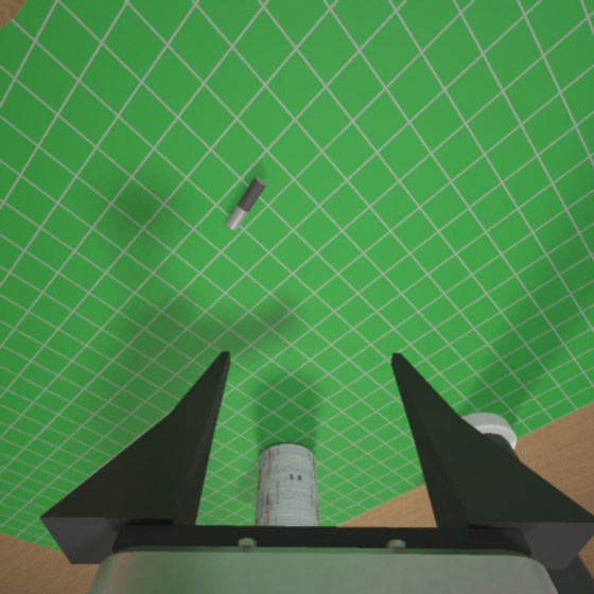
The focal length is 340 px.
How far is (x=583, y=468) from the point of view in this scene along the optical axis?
6.723ft

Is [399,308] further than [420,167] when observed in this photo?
Yes

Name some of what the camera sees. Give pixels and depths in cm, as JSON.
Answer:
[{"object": "can", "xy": [286, 487], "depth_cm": 38.5}, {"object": "battery", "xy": [246, 203], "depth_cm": 26.5}]

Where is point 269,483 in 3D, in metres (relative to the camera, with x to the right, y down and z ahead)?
(-0.031, 0.214, 0.395)

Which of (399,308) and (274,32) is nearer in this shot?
(274,32)

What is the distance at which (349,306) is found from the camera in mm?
331

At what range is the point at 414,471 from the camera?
1.577 feet

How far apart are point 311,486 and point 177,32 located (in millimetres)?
438

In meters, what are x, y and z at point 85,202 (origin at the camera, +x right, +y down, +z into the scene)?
(-0.167, -0.075, 0.271)

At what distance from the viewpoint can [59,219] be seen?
0.28m

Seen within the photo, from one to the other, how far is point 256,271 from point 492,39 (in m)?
0.23

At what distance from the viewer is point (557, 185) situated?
0.904 ft

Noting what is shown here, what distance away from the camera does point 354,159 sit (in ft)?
0.85

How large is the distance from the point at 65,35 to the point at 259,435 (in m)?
0.41

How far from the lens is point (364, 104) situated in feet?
0.79

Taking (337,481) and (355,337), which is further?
(337,481)

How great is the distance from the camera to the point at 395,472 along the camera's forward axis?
481mm

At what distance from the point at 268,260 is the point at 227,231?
0.04m
